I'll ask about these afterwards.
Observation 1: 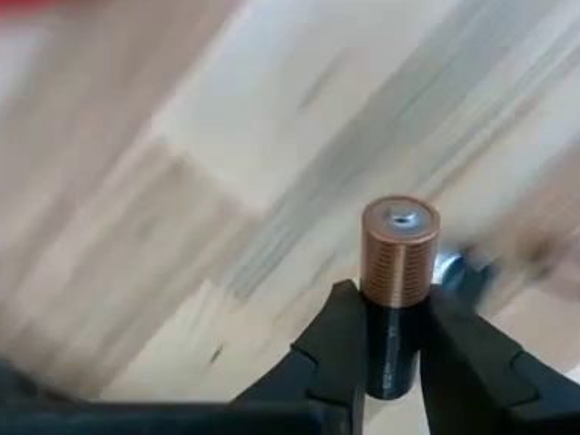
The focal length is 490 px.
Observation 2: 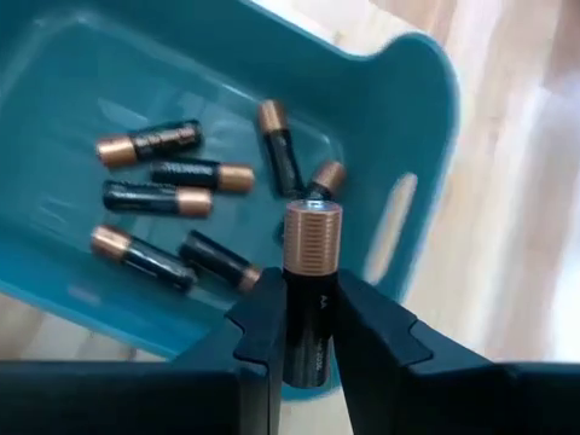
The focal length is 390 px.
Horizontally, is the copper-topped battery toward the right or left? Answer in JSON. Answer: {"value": "left"}
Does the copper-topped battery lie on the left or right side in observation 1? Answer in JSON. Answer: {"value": "right"}
